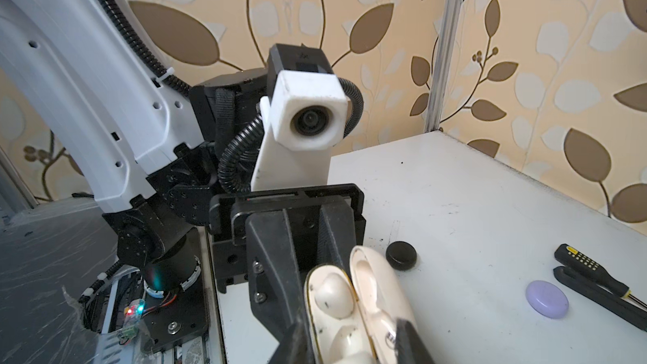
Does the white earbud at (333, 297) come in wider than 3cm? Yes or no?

No

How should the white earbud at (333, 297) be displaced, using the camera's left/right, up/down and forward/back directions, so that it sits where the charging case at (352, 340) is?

Right by 0.8cm, down by 1.5cm and back by 0.3cm

